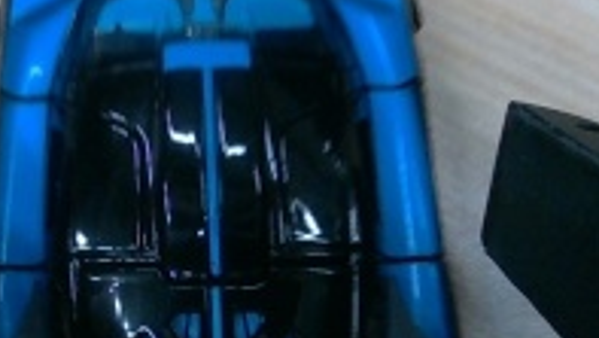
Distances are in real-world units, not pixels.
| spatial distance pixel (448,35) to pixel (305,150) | 59 millimeters. |
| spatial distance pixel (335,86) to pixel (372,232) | 19 millimeters. |
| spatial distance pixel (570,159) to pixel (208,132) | 42 millimeters. |
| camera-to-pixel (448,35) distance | 132 millimeters. |
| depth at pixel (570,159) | 83 millimeters. |
